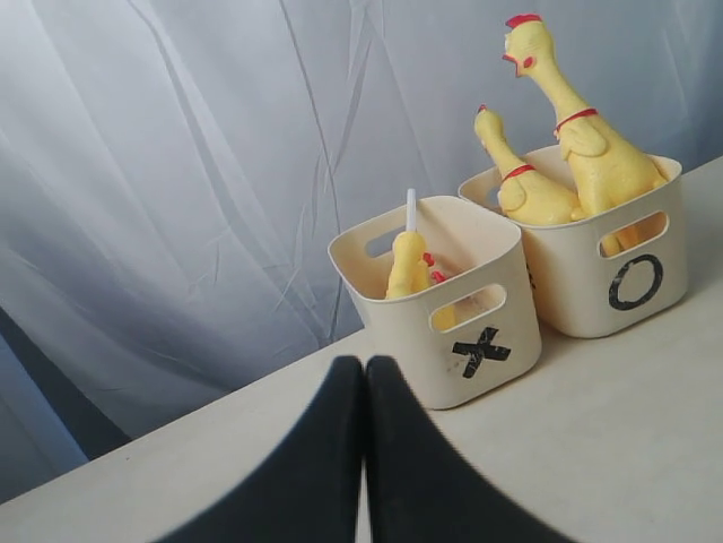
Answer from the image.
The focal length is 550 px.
Operator: i need the depth for the spot at pixel (24, 203)
(in millimetres)
Robot: 779 mm
Operator: How much more distant than the spot at pixel (168, 146) is the spot at pixel (524, 141) in millimetres?
Robot: 140 mm
Operator: Estimate the distance that separates the spot at pixel (168, 146) and the spot at pixel (329, 382). (in millimetres)
Robot: 745 mm
Operator: Give me the range from the camera to the spot at pixel (84, 131). (in millimetres)
Robot: 752 mm
Operator: Could you work out the distance between the spot at pixel (524, 141) and the spot at pixel (307, 301) in millimetres?
Robot: 443 mm
Operator: What is the direct line distance between the spot at pixel (24, 203) and the spot at pixel (84, 131) in millimetres?
Robot: 136 mm
Operator: I'm trying to figure out if the spot at pixel (392, 489) or the spot at pixel (307, 301) is closer to the camera. Which?
Robot: The spot at pixel (392, 489)
